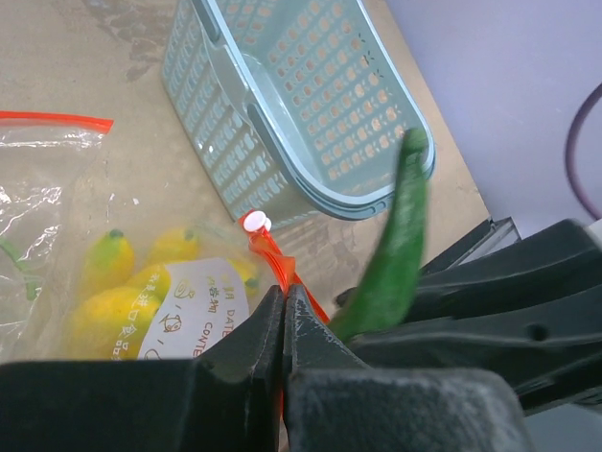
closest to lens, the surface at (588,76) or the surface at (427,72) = The surface at (588,76).
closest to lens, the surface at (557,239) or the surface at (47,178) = The surface at (557,239).
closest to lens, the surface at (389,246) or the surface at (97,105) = The surface at (389,246).
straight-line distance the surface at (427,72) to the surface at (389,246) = 29.9 inches.
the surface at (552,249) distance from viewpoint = 6.7 inches.
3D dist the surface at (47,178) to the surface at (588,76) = 30.3 inches.
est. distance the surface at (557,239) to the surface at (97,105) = 16.3 inches.
